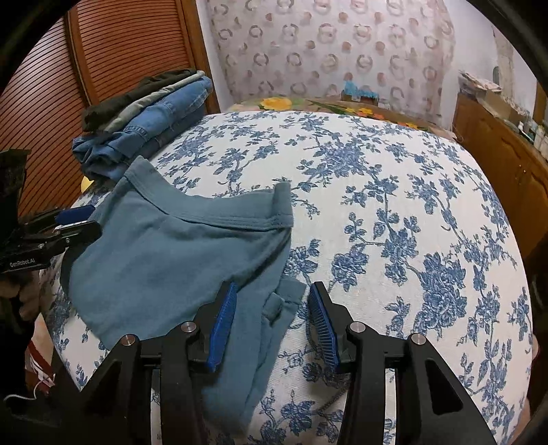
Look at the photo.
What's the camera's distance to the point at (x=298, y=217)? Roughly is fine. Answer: about 7 inches
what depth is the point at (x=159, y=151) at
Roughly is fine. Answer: about 13 inches
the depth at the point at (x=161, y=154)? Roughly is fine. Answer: about 12 inches
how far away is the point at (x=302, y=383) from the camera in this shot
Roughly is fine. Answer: about 4 inches
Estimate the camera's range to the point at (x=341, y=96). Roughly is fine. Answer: about 61 inches
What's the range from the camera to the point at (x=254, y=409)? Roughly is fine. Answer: about 4 inches
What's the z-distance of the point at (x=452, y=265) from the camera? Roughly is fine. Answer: about 5 inches
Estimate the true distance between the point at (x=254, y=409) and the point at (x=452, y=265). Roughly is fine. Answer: about 7 inches
